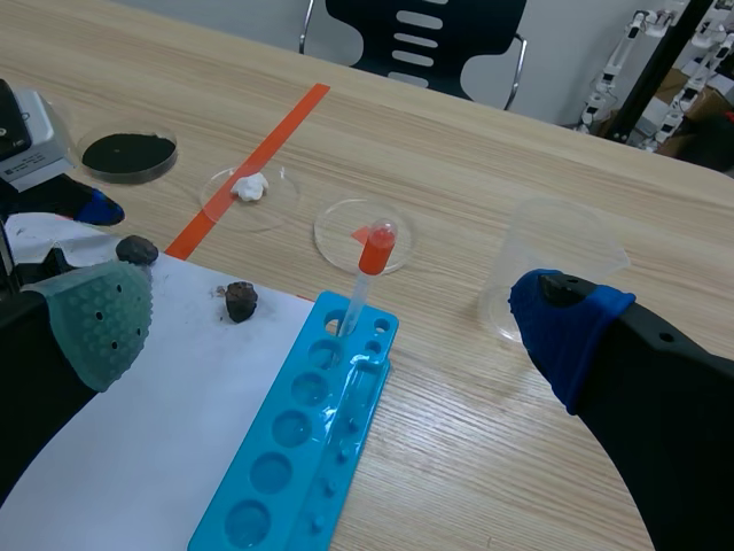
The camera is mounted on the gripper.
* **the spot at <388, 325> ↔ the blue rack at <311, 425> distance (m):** 0.074
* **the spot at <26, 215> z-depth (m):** 0.370
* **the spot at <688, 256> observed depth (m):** 0.449
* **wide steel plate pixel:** Wide steel plate not visible.
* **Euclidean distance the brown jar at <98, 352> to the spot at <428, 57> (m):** No brown jar in view.
